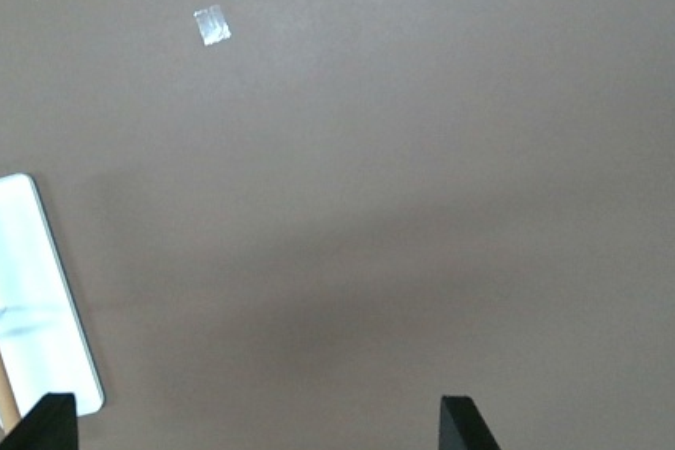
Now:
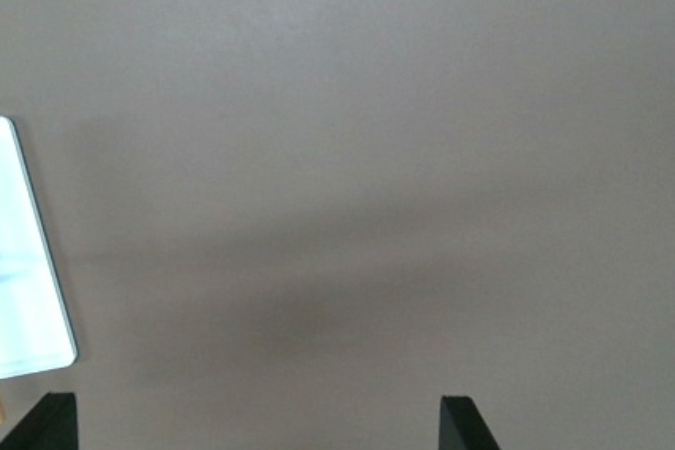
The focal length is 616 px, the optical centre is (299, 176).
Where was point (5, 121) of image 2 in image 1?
[26, 177]
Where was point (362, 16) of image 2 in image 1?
[361, 58]
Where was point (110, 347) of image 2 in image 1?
[135, 391]
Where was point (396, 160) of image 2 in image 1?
[404, 195]
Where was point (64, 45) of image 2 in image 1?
[78, 103]
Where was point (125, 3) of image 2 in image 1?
[134, 60]
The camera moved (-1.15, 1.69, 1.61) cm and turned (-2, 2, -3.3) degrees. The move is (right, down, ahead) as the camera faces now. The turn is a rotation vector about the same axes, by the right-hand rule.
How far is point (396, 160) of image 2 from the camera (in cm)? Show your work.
Match in image 1: (404, 195)
Lens distortion: small
Corrected for the turn = (404, 195) rotated by (2, -2, 3.3) degrees = (381, 179)
Disparity in y = 179 - 160 = 19 px
Pixels from centre = 179 - 176 = 3 px
Depth = (focal length · move down - pixels from centre · move ahead) / disparity = (616 · 1.69 - 3 · 1.61) / 19 = (1041.04 - 4.83) / 19 = 1036.21 / 19 = 54.5 cm
